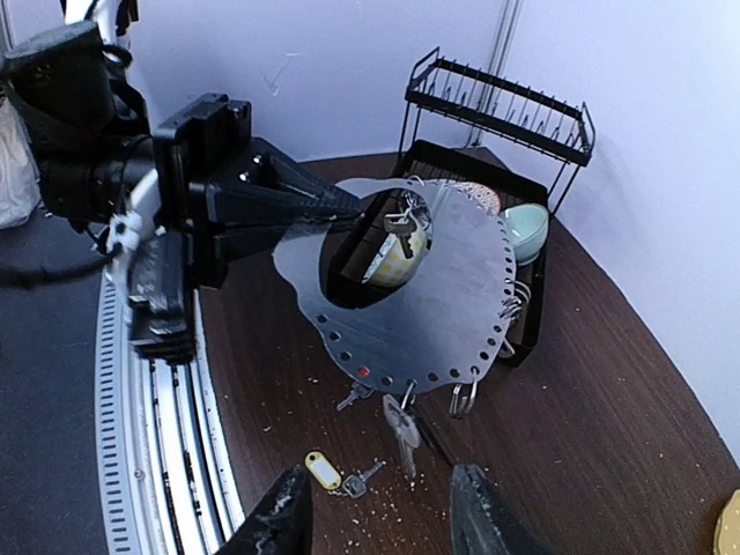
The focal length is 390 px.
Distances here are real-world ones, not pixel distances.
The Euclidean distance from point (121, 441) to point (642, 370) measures 74.7 centimetres.
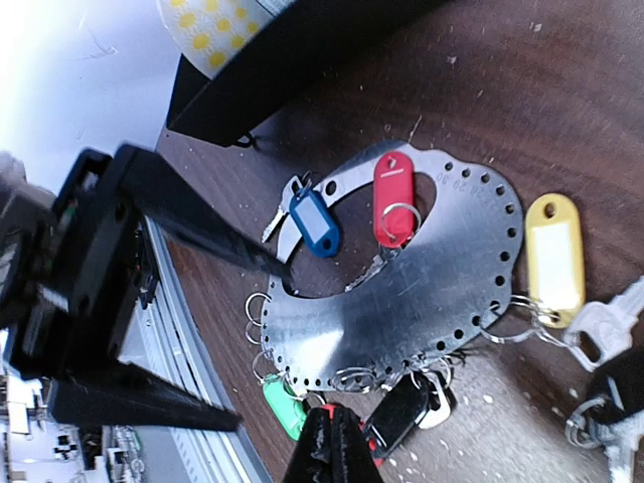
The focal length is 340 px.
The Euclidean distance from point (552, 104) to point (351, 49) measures 10.6 centimetres.
